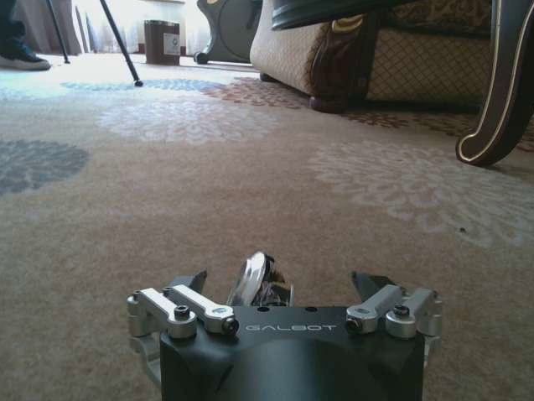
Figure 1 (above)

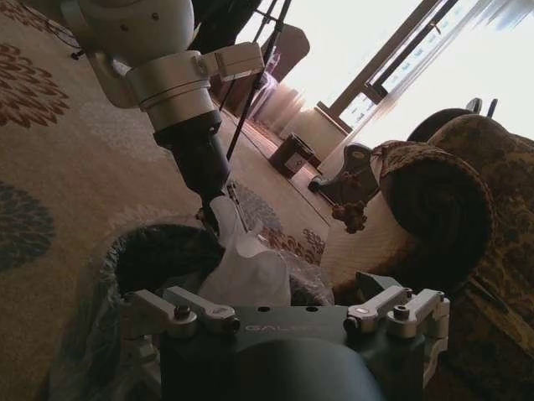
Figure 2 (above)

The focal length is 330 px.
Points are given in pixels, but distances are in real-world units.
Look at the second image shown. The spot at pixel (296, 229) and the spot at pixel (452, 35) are 245.5 centimetres apart.
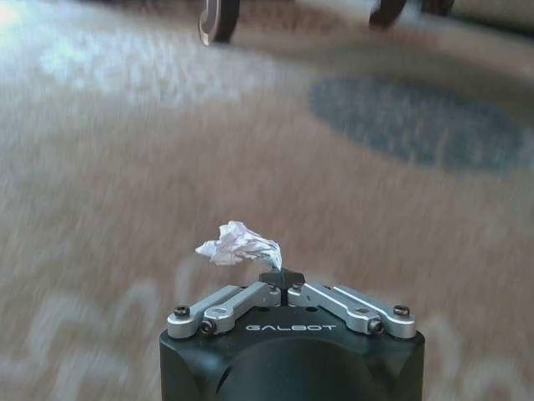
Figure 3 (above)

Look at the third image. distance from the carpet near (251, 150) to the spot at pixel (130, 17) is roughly 72.6 centimetres
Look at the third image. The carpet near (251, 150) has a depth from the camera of 41.0 centimetres.
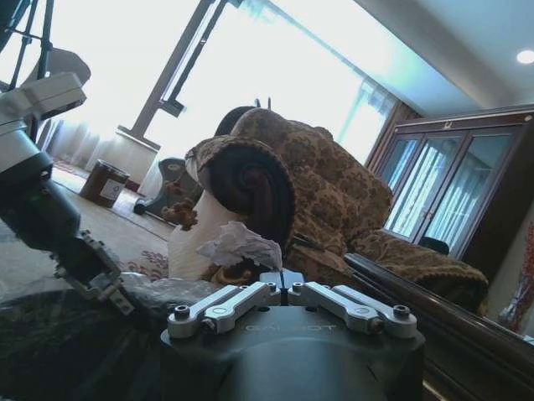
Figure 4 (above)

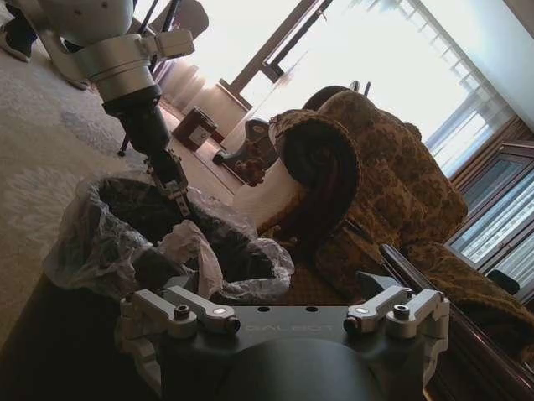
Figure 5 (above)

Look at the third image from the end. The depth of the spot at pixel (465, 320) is 25.0 centimetres.
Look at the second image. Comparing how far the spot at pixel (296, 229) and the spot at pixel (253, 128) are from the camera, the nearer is the spot at pixel (296, 229).
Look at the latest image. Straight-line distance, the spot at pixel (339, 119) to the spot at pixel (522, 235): 199.6 centimetres.
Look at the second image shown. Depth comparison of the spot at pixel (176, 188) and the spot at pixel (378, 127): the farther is the spot at pixel (378, 127).
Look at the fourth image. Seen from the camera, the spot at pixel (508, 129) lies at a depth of 250.0 centimetres.
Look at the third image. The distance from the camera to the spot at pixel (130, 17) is 87.8 centimetres.
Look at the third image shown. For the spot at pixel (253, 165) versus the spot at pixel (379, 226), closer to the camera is the spot at pixel (379, 226).
